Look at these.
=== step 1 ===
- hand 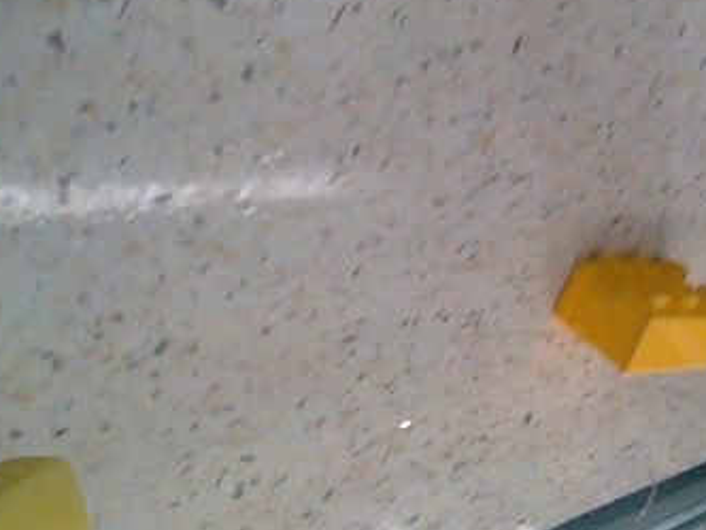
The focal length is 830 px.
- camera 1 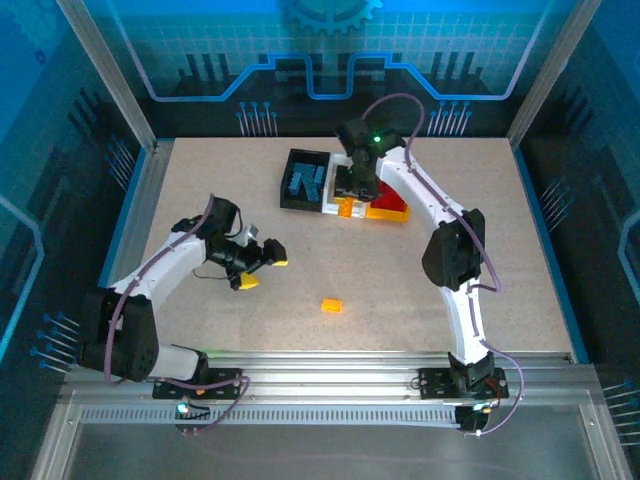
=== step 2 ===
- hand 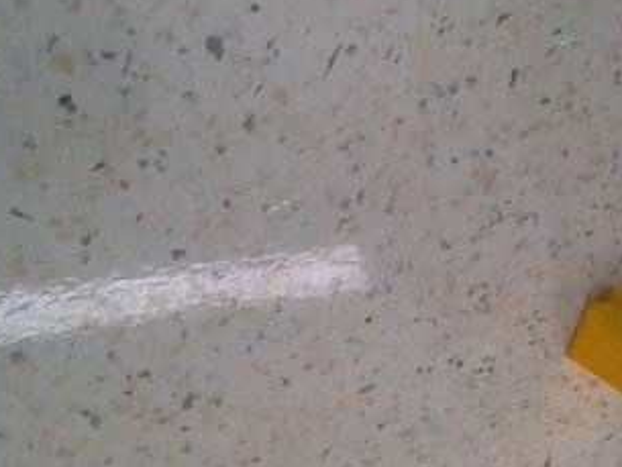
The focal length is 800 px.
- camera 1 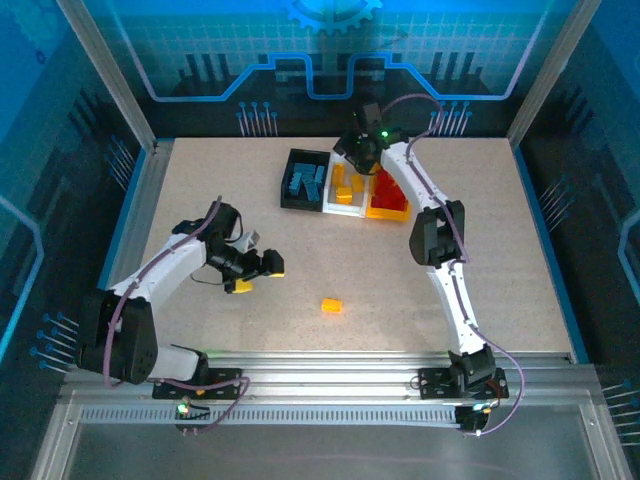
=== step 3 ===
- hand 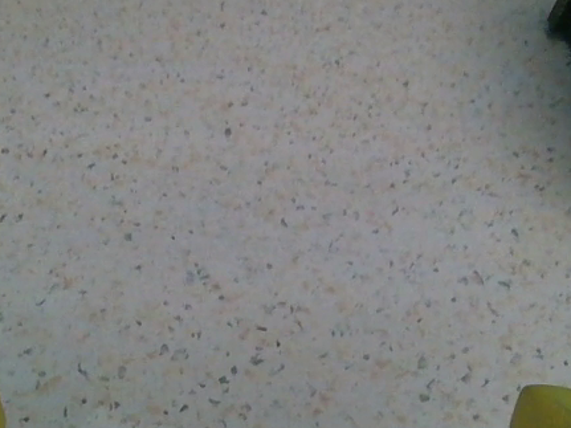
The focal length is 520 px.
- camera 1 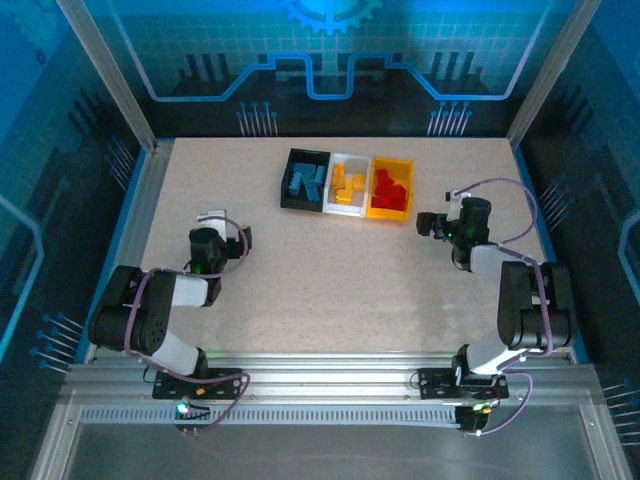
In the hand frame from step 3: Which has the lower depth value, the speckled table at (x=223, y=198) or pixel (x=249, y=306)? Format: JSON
{"result": "pixel (x=249, y=306)"}

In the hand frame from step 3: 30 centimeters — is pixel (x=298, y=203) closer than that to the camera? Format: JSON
{"result": true}

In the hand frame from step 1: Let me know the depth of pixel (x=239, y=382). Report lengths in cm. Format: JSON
{"result_cm": 19.9}

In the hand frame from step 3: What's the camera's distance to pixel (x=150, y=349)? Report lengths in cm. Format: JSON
{"result_cm": 16.5}

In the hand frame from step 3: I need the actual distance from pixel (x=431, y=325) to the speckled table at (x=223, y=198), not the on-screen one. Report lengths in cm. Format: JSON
{"result_cm": 9.2}

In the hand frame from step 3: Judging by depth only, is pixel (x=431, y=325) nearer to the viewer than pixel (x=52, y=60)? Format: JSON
{"result": true}

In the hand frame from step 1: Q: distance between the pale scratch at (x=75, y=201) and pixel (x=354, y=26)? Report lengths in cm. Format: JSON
{"result_cm": 6.2}

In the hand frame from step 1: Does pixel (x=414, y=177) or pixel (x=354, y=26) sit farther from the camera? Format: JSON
{"result": "pixel (x=414, y=177)"}

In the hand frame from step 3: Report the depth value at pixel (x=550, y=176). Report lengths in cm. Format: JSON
{"result_cm": 22.7}

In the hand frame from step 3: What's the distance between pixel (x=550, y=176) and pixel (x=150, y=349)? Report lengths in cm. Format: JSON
{"result_cm": 17.9}

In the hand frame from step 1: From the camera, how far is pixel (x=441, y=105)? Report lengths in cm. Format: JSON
{"result_cm": 18.6}

